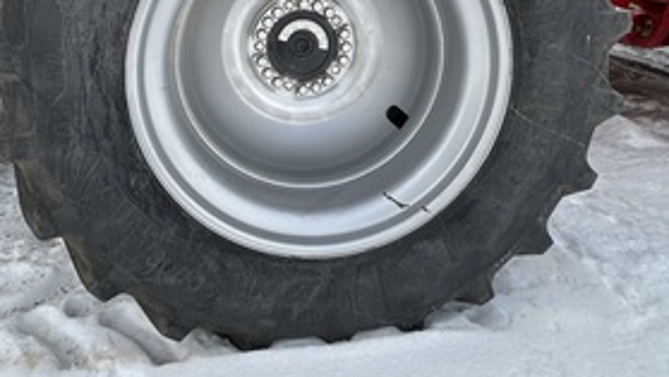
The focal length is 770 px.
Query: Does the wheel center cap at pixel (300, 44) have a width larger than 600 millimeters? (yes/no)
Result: No
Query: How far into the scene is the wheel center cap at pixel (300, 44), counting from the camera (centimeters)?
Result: Approximately 258.2 centimeters.
